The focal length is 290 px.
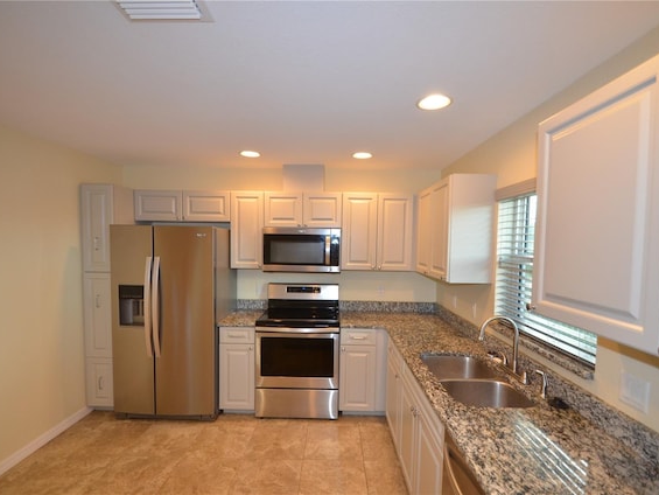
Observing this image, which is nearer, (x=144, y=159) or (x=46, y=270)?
(x=46, y=270)

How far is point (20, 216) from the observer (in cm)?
223

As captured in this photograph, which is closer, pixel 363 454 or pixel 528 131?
pixel 528 131

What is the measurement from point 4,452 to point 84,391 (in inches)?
26.9

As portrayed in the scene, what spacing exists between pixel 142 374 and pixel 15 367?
818 mm

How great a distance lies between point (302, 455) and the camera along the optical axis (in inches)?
88.5

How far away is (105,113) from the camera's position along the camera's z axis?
1886 mm

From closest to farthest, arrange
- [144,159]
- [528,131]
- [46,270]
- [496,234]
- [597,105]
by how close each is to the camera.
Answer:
[597,105]
[528,131]
[496,234]
[46,270]
[144,159]

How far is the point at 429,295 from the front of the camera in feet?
10.5

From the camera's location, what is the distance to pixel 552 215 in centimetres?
99

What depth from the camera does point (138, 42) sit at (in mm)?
1191

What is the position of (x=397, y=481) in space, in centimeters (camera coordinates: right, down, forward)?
(47, 162, 199)

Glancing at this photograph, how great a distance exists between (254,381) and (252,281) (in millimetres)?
1024

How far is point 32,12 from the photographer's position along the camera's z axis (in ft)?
3.47

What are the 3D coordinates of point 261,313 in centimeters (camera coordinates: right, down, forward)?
(-71, 70, 309)

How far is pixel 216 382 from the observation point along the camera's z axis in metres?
2.74

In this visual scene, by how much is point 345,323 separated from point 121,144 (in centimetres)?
248

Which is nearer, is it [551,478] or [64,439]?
[551,478]

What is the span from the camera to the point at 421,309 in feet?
10.5

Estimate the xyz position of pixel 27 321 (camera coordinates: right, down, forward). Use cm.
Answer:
(-229, 57, 228)

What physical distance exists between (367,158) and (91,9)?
2067 mm

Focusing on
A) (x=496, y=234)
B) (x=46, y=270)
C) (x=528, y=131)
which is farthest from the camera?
(x=46, y=270)

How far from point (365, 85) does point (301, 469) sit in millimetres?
2534
